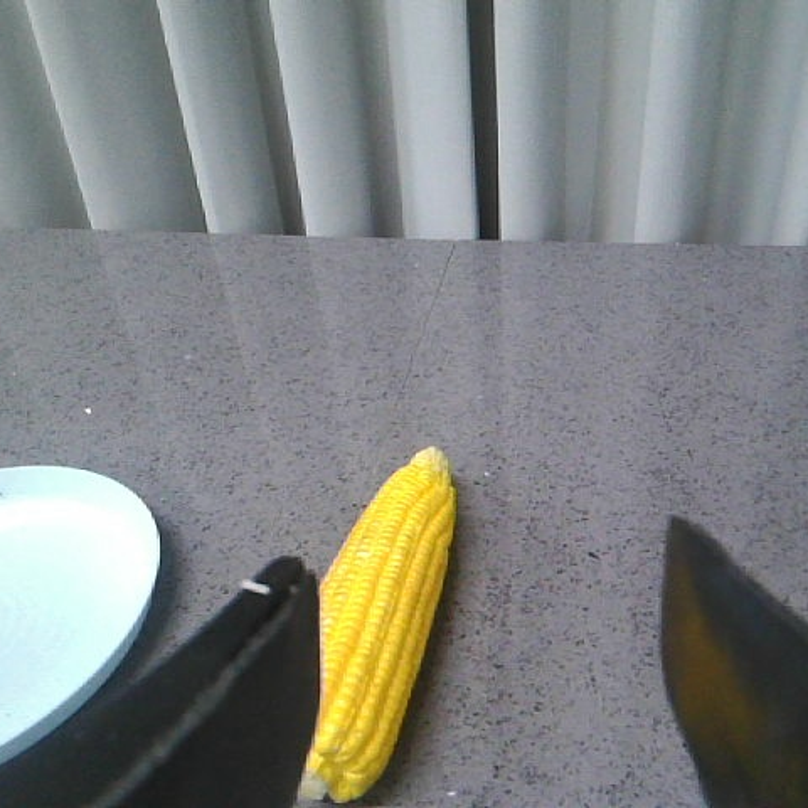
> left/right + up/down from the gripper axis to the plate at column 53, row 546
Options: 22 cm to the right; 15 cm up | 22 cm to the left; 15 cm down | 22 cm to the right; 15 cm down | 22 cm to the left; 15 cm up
22 cm to the left; 15 cm down
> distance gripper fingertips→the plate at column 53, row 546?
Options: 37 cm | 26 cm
37 cm
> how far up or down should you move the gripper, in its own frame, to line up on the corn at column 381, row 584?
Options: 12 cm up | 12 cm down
12 cm down
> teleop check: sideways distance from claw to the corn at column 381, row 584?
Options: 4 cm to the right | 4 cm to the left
4 cm to the left
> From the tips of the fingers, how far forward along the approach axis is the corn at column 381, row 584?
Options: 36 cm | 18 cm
18 cm
